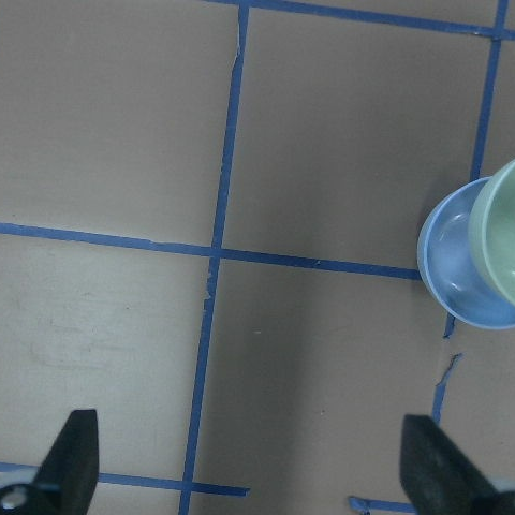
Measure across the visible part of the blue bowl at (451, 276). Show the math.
Actual size ≈ 12.4 cm
Edges: (445, 198), (487, 327)
Size in the image = sqrt((487 - 445)^2 + (327 - 198)^2) = 136 px
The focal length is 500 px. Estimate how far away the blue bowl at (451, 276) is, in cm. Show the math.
Distance = focal length * actual size / size in the image = 500 * 12.4 / 136 = 45.6 cm
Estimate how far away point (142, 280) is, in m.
0.490
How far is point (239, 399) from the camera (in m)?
0.502
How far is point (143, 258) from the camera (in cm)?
48.9
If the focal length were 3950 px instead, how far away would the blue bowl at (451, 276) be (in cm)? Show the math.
Distance = focal length * actual size / size in the image = 3950 * 12.4 / 136 = 360.1 cm
